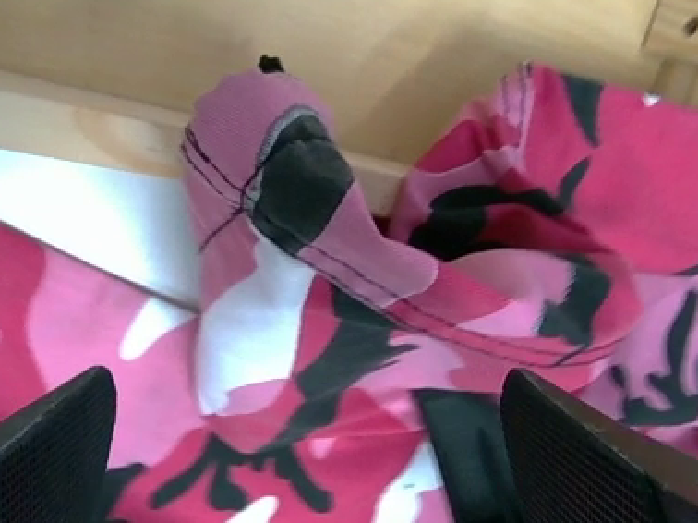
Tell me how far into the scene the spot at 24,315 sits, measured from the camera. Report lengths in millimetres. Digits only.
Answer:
261
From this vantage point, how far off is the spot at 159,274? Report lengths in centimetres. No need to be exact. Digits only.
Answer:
28
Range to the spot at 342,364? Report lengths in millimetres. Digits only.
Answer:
223
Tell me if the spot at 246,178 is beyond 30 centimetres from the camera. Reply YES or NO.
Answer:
NO
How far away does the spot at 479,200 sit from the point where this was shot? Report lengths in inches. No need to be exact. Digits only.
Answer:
10
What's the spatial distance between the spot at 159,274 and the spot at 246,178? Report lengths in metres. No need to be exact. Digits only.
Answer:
0.13
